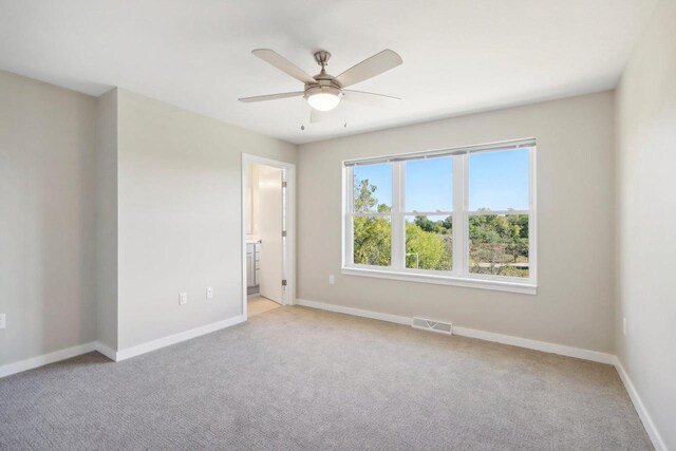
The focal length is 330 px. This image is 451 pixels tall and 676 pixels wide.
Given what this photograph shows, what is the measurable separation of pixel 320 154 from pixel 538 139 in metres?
2.66

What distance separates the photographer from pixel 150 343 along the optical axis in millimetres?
3107

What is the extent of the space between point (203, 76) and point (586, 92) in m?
3.31

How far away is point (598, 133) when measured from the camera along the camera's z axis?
289cm

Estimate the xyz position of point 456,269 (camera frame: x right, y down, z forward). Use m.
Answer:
(1.35, 0.50, 3.71)

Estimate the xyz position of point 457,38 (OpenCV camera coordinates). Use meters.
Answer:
(0.77, -1.20, 2.10)

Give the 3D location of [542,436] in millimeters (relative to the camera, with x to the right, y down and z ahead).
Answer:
(1183, 1223, 1892)

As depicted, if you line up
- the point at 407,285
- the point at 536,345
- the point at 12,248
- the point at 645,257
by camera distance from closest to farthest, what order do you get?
the point at 645,257
the point at 12,248
the point at 536,345
the point at 407,285

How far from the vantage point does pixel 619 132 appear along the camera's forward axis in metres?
2.67

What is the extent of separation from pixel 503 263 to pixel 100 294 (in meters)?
4.01

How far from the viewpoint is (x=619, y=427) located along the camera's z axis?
6.50 feet

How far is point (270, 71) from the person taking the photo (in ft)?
8.28

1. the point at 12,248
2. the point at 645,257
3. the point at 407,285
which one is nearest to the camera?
the point at 645,257

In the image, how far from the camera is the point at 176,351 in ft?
10.2

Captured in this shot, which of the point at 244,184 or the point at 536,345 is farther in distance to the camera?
the point at 244,184

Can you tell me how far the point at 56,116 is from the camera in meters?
2.85

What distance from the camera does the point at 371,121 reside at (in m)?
3.79

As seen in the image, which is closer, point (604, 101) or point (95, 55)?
point (95, 55)

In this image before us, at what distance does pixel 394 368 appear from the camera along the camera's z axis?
2766 millimetres

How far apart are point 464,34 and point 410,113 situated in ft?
4.77

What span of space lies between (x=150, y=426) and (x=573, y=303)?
350cm

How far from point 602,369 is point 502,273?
1122 millimetres

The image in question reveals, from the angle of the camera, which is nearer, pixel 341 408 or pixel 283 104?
pixel 341 408
